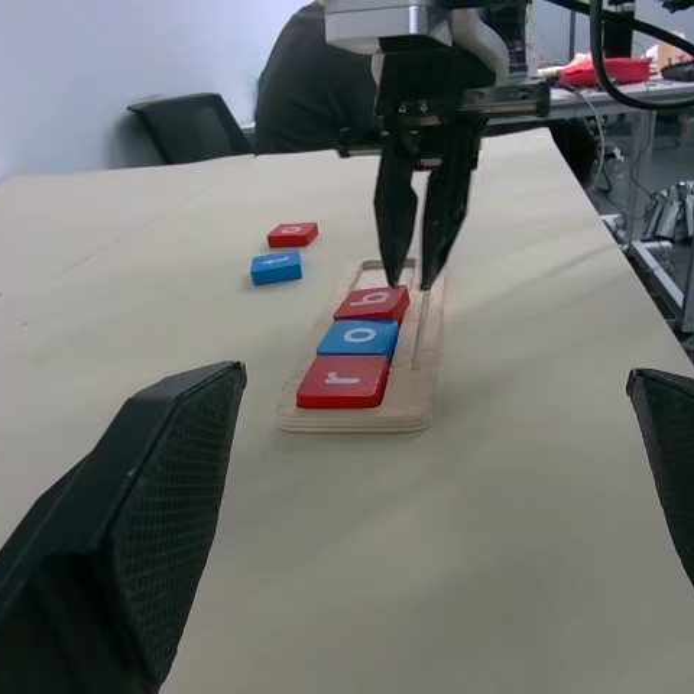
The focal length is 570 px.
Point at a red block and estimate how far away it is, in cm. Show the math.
Pixel: (337, 382)
Edges: (302, 383), (386, 383)
Span in the image = 386 − 302 = 84 px
Real span ≈ 3.6 cm
Distance = focal length × real span / span in the image = 570 × 3.6 / 84 = 24.4 cm
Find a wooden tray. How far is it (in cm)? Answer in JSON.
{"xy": [405, 411], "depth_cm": 22.6}
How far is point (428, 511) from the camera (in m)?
0.188
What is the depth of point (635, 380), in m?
0.103
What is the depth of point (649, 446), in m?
0.097
